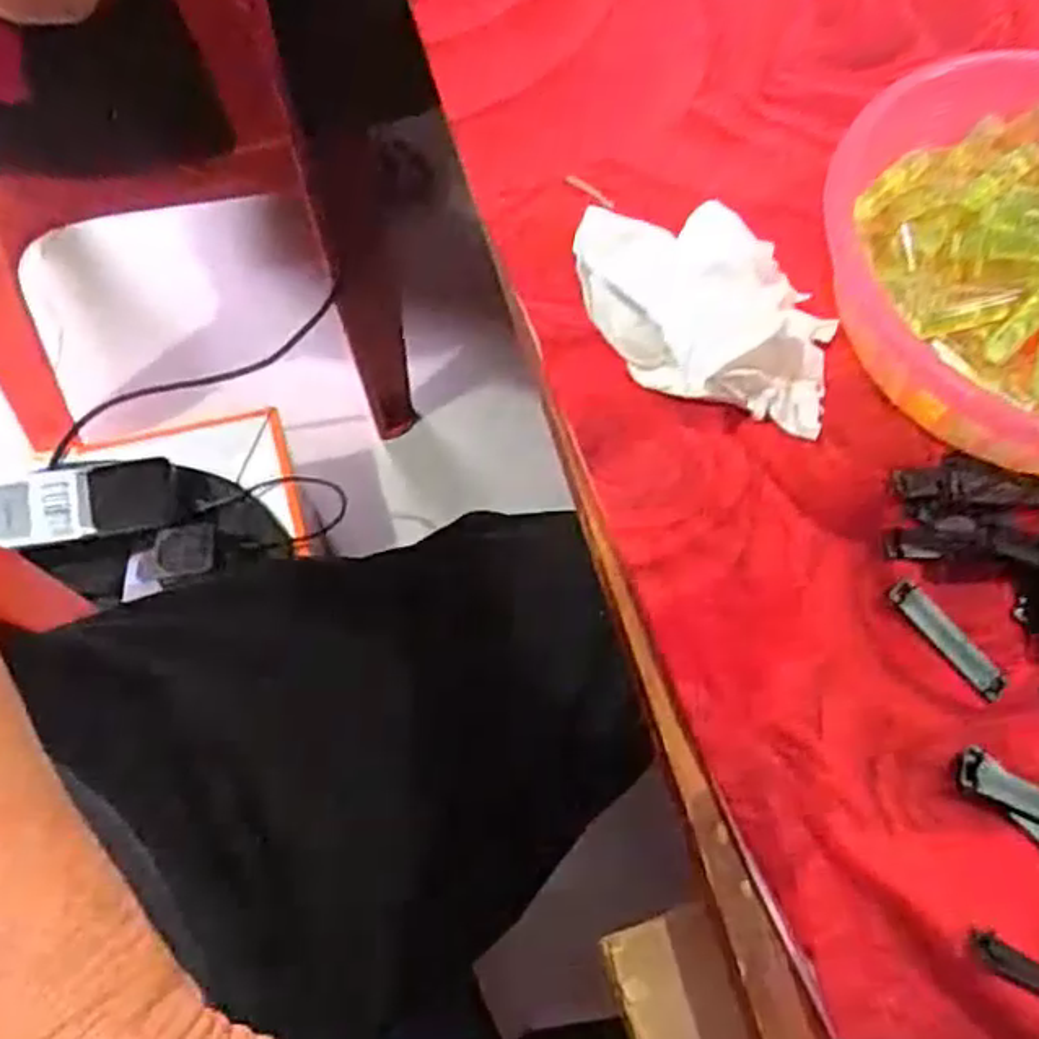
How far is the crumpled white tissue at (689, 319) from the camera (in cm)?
32.3
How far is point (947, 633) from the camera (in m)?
0.302
